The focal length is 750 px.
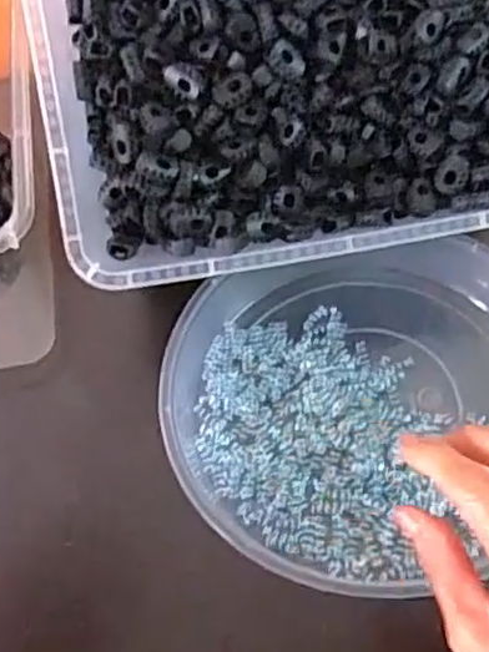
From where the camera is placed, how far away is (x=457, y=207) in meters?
0.415

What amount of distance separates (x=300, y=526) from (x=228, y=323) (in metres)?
0.138

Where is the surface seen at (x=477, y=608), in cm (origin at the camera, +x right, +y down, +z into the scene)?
(8.8, 10.7, 27.5)

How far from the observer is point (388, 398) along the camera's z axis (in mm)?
442

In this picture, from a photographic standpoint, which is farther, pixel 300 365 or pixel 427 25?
pixel 300 365

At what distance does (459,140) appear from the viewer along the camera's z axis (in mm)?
419

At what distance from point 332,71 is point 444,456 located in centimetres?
24.0

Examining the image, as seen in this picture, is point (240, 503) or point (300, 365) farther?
point (300, 365)

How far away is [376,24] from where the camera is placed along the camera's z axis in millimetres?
423

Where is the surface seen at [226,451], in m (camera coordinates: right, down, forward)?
(-0.010, 0.072, 0.429)

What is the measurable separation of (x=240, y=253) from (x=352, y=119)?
0.105m

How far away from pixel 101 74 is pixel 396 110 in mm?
166

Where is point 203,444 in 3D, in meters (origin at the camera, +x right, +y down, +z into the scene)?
(-0.023, 0.069, 0.432)

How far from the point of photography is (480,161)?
0.419 metres

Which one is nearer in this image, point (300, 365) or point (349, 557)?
point (349, 557)

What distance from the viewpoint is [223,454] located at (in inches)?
16.85

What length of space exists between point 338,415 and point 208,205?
0.465 ft

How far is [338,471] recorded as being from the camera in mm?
417

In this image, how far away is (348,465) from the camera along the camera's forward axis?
16.45 inches

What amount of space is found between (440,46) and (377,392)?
20.1cm

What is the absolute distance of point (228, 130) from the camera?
423mm
